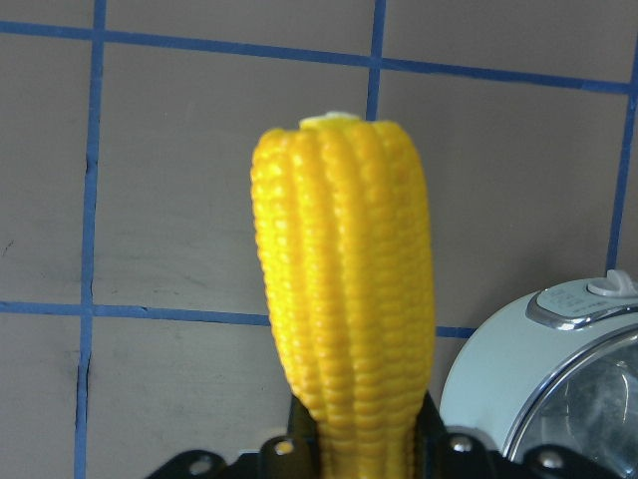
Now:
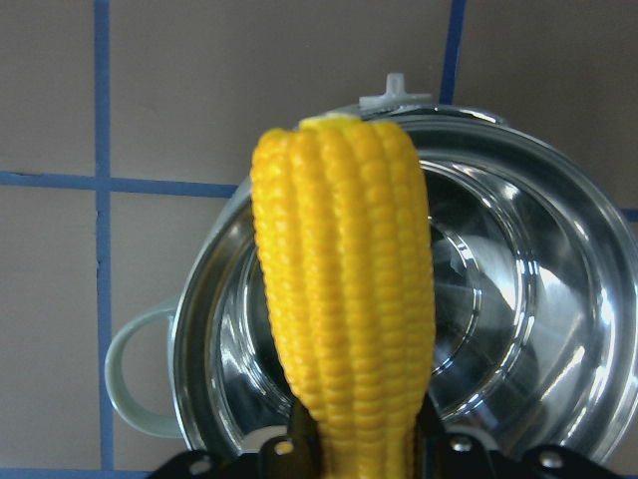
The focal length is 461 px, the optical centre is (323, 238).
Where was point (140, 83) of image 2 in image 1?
hidden
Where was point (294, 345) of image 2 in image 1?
moved
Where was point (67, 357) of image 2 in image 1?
hidden
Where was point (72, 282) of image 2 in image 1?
hidden
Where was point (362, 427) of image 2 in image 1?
moved
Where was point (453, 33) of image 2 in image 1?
[616, 216]
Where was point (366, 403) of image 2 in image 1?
moved
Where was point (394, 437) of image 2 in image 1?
moved
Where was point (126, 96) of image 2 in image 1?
hidden
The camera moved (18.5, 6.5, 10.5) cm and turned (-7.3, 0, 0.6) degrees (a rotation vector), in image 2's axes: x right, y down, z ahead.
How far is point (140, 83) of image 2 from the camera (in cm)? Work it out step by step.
Match in image 1: hidden, so can't triangulate
Depth by eye ≈ 31.6 cm
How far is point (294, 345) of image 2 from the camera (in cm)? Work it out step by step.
Match in image 1: it moved, so can't triangulate
Depth by eye ≈ 12.5 cm
